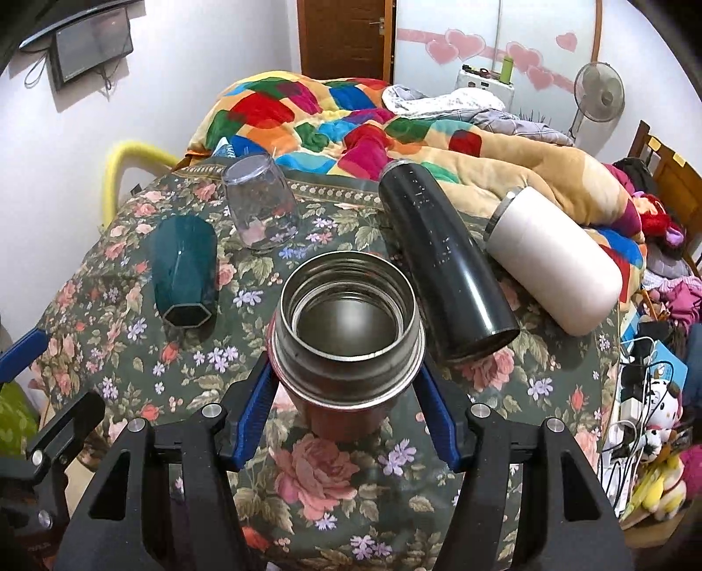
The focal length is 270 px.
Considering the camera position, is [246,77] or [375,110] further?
[246,77]

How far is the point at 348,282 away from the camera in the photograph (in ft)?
0.35

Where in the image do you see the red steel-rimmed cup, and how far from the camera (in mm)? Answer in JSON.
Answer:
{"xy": [347, 325], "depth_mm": 109}

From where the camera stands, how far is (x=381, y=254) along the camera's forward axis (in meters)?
0.26

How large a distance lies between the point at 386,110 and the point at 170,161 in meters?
1.10

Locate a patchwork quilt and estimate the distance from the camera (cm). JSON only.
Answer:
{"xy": [307, 119], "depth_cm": 63.2}

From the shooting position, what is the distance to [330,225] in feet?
0.93

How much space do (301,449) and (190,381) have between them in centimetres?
11.0

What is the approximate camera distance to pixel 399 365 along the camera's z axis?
8.4 cm

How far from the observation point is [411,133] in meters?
0.59

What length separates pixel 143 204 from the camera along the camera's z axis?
459 millimetres

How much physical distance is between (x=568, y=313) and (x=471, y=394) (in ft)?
0.36

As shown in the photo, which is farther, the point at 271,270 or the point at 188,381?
the point at 271,270

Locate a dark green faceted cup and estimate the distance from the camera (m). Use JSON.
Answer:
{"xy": [184, 272], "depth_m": 0.194}

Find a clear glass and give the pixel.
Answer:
[261, 211]

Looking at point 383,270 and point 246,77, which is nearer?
point 383,270

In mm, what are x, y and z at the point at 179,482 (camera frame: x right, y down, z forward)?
(-127, 149, 143)

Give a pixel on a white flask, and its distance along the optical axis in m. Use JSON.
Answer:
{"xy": [557, 259], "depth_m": 0.167}

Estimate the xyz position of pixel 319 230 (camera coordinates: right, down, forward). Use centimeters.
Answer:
(-2.3, -6.2, 28.0)

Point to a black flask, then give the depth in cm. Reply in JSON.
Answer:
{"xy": [443, 268], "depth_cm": 17.7}

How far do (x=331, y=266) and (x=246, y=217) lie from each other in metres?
0.18

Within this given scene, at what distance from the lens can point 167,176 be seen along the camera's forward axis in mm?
551

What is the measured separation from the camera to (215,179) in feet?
1.64
